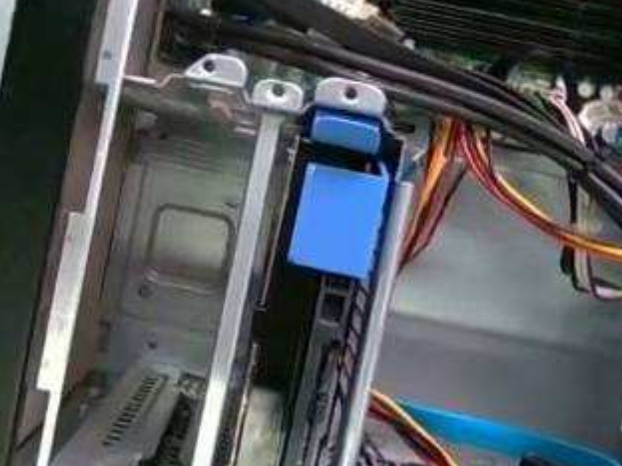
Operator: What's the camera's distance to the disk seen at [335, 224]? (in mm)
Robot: 199
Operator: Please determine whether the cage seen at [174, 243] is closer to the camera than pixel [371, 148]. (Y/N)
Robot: N
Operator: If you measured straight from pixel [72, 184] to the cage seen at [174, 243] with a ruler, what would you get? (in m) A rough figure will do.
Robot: 0.17
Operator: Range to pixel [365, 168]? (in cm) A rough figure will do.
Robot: 21
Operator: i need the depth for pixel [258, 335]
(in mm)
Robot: 205
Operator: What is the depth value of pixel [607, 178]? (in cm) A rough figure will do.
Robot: 28
